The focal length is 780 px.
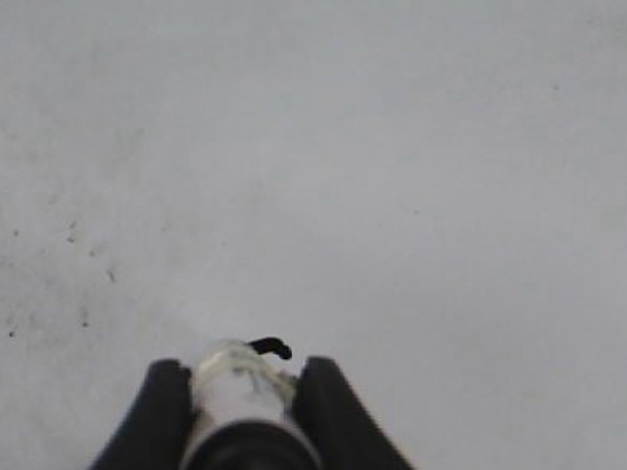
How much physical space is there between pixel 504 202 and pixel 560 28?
0.170 feet

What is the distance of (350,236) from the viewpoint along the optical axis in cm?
21.1

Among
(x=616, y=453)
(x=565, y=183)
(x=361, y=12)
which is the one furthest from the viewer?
(x=361, y=12)

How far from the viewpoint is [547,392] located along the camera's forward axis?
19.0cm

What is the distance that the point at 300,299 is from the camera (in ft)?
0.683

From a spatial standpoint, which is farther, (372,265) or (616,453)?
(372,265)

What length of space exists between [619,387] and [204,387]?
116 mm

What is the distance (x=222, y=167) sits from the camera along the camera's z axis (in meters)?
0.224

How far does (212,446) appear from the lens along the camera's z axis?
0.297 ft

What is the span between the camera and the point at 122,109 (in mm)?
237

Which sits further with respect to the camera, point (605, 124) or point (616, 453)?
point (605, 124)

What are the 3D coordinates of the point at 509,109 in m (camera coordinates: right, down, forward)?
(0.052, -0.033, 0.213)

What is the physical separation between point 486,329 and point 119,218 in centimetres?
10.6

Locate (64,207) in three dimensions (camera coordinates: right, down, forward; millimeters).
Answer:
(-75, -8, 230)

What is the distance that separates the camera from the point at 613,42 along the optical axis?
21.3 cm

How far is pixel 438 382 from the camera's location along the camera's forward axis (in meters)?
0.195

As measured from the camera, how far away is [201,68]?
0.236 meters

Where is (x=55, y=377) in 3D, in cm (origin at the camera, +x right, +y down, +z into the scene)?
(-7.1, 4.0, 21.4)

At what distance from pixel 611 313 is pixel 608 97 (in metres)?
0.056

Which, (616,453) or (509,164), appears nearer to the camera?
(616,453)

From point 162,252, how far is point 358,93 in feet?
0.234

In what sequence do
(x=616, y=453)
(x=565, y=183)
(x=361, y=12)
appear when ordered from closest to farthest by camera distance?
(x=616, y=453) → (x=565, y=183) → (x=361, y=12)
